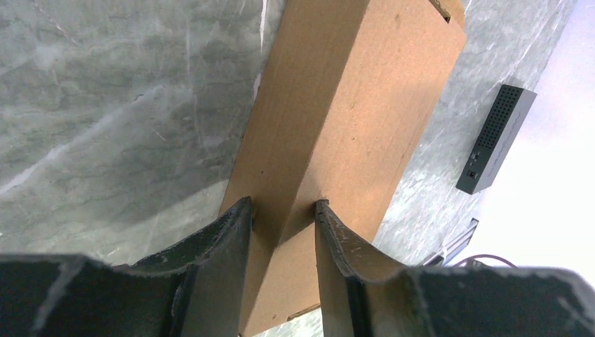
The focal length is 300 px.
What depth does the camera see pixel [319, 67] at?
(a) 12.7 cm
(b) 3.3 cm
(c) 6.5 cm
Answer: a
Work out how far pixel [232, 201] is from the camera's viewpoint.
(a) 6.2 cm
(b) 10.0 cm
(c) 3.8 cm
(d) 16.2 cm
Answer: d
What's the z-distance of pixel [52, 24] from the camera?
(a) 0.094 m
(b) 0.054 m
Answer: a
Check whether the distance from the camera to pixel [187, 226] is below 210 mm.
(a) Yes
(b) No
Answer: a
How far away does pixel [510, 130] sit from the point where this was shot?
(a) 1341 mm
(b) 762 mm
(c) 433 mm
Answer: c
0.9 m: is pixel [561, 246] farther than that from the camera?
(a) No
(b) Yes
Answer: a
